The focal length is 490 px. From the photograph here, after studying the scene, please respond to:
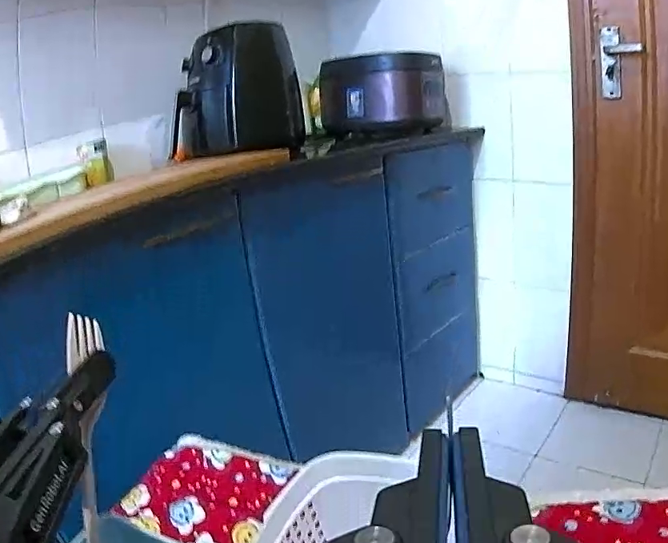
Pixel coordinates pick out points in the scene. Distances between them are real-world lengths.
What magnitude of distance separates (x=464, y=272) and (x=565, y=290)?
288 mm

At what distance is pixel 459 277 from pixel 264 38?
0.80m

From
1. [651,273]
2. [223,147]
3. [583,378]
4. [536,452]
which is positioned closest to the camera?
[223,147]

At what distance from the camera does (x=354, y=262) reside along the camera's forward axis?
98.3 centimetres

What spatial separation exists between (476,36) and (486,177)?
1.310ft

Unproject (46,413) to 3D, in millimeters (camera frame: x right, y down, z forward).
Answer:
(-136, 59, 192)

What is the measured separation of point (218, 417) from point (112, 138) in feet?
2.27

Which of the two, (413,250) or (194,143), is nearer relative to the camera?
(194,143)

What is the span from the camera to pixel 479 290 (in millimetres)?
1423

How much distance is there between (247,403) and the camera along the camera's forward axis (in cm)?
81.3

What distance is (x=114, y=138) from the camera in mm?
1047

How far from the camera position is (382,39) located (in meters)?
1.38

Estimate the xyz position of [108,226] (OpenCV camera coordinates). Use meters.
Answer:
(-0.300, -0.064, 0.599)

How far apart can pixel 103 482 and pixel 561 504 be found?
1.993ft

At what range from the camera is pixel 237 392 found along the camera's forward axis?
797 mm

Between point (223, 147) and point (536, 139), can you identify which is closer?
point (223, 147)

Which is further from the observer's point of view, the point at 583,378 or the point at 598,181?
the point at 583,378

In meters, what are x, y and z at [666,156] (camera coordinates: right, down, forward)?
(0.746, -0.289, 0.923)

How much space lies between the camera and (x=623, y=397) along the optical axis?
116.0 cm

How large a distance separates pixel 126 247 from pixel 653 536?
662mm

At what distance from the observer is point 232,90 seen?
0.90m

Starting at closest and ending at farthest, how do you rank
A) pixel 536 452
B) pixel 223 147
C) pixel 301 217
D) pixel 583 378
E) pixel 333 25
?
pixel 301 217, pixel 223 147, pixel 536 452, pixel 583 378, pixel 333 25

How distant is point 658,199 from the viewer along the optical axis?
38.02 inches
